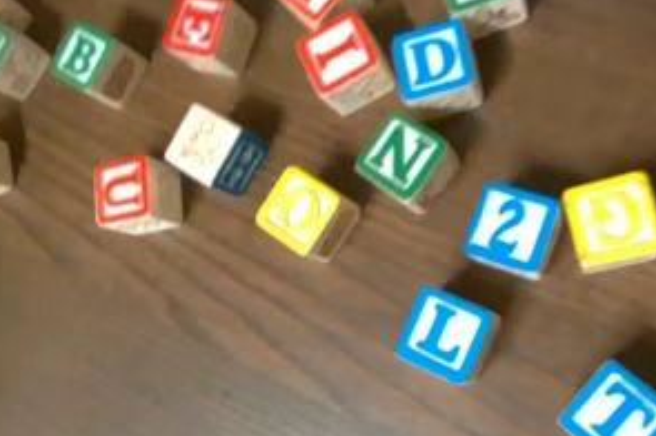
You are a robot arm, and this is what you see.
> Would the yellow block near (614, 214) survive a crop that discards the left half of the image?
yes
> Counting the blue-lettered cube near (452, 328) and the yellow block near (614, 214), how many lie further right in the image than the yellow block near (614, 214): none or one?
none
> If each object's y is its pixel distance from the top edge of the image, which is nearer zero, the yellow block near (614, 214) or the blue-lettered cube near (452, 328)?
the yellow block
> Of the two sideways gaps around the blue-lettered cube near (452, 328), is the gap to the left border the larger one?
yes
